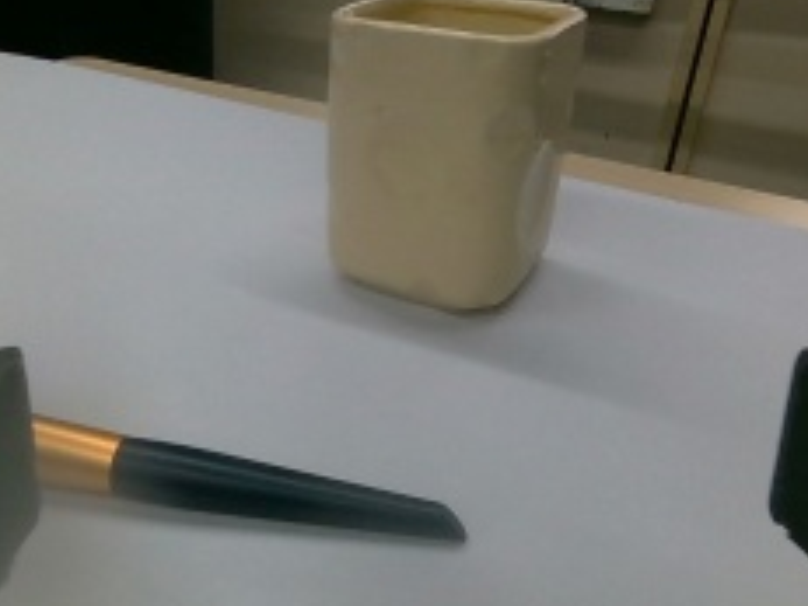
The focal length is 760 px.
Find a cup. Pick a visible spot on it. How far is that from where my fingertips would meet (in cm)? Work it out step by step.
Where the fingertips would meet: at (394, 365), depth ≈ 11.2 cm
Cup: at (452, 148), depth ≈ 26.5 cm
Ahead = object depth − fingertip depth = 26.5 − 11.2 = 15.3 cm
Right of the fingertips ≈ 3.3 cm
Down from the fingertips ≈ -6.6 cm
Straight-line distance = √(ahead² + right² + down²) = √(15.3² + 3.3² + (-6.6)²) = 17.0 cm
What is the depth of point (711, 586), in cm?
19.4
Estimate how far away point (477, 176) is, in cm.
26.7
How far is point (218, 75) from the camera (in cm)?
185.3
